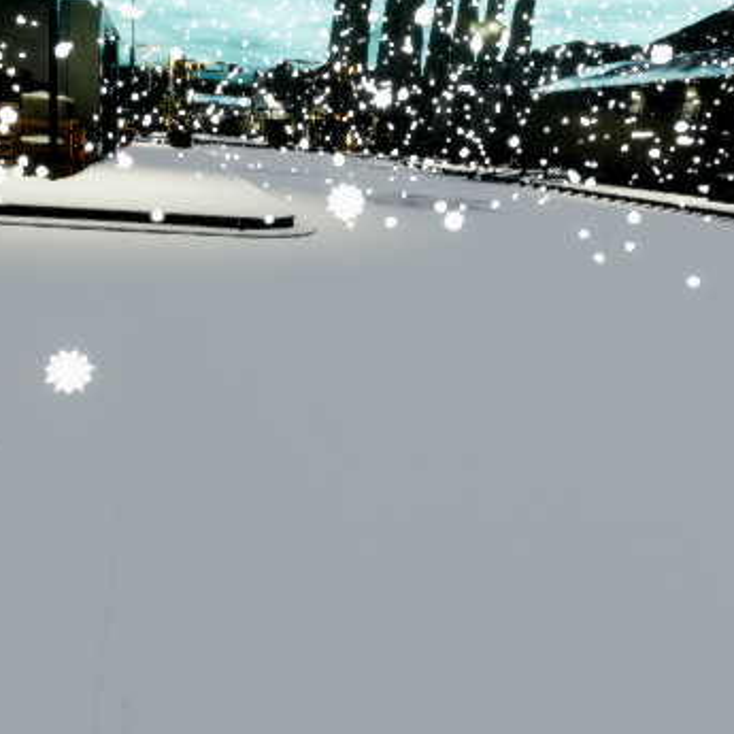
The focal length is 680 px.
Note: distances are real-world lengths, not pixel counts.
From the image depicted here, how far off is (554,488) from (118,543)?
208cm

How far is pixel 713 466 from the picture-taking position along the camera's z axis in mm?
4076

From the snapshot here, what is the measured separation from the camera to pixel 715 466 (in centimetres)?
408

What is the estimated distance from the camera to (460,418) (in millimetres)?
4224

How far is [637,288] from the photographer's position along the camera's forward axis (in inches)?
367

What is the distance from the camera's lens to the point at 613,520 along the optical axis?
3332mm

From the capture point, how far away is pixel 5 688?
1.86 metres

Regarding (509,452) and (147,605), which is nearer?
(147,605)

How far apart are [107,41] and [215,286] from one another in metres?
22.5

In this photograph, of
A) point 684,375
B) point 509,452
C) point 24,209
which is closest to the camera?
point 509,452

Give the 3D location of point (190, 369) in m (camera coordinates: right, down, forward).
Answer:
(-1.19, 0.01, 4.43)

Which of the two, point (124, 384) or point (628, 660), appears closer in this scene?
point (628, 660)

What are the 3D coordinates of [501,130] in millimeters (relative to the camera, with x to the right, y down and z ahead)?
(6426, -11820, 34193)

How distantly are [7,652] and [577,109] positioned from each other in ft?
123

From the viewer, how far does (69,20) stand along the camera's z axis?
1890 cm

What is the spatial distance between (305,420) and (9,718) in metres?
2.27

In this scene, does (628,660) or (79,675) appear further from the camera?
(628,660)

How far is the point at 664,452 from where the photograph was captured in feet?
13.7

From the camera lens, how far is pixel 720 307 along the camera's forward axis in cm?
865

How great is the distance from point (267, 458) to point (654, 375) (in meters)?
3.47

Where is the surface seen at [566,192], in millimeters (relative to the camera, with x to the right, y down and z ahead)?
(8374, -7670, 30503)

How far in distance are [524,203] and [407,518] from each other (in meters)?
21.3

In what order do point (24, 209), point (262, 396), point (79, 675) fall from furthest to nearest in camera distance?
point (24, 209) > point (262, 396) > point (79, 675)
